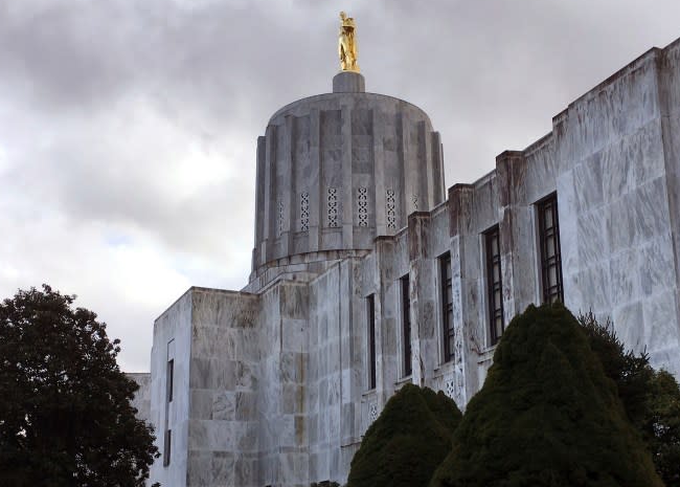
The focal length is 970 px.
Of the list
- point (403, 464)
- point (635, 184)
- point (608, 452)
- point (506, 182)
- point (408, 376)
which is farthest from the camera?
point (408, 376)

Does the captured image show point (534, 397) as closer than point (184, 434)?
Yes

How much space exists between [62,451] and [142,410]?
149ft

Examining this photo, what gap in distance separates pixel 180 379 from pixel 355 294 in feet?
36.6

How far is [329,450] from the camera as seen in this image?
4324 cm

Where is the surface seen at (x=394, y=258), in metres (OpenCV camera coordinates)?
(2.31, 0.62, 40.55)

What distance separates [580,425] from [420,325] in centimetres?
2325

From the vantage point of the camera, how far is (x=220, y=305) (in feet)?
160

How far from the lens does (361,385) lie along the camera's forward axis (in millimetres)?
41954

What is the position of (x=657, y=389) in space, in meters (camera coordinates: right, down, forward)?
(6.73, 3.08, 20.30)

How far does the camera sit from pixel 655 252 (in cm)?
2482

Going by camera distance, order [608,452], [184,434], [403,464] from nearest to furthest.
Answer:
[608,452], [403,464], [184,434]

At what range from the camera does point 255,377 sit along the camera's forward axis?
48405 mm

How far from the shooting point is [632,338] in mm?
25161

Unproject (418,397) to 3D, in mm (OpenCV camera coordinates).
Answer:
(1487, 2894, 18114)

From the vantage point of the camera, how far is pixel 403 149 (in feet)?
176

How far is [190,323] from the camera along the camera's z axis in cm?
4784

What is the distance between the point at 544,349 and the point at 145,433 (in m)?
23.3

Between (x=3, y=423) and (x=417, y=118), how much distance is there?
30.7 metres

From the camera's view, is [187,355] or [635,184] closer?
[635,184]

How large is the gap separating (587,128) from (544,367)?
15553 millimetres

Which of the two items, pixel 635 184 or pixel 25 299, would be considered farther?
pixel 25 299

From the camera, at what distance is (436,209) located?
37258 mm
